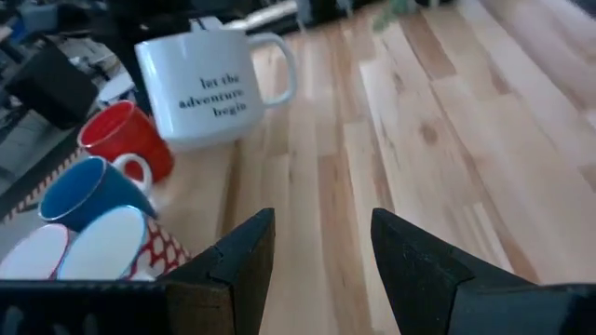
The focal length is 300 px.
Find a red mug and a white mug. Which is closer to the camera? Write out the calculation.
Red mug: pixel (118, 133), depth ≈ 38.0 cm
White mug: pixel (197, 69), depth ≈ 23.8 cm
Comparison: 23.8 < 38.0
Answer: white mug
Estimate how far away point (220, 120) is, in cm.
25.0
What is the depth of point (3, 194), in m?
2.76
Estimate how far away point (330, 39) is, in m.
0.62
